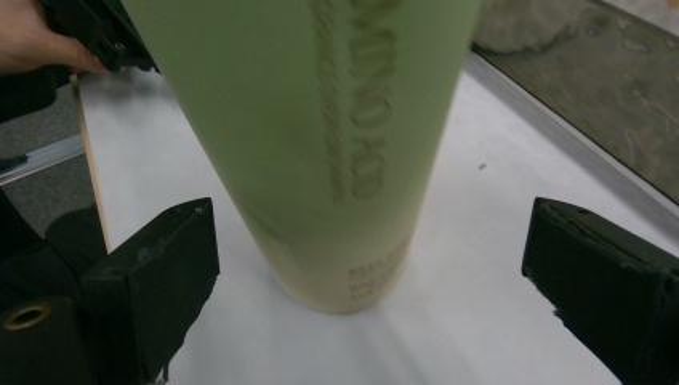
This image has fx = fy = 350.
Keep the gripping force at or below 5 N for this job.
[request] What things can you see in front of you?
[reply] I can see a pale green container with lettering, a white tabletop, my two dark gripper jaws, and a person's hand at the upper left.
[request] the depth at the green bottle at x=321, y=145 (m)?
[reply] about 0.073m
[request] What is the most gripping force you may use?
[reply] 5 N
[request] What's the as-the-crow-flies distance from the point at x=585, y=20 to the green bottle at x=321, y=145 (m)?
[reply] about 0.214m
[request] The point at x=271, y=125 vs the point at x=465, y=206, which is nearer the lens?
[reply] the point at x=271, y=125
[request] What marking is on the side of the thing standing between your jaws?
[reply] Printed lettering running lengthwise
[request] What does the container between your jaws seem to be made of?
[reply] Probably plastic
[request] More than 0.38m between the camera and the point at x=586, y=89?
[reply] nope
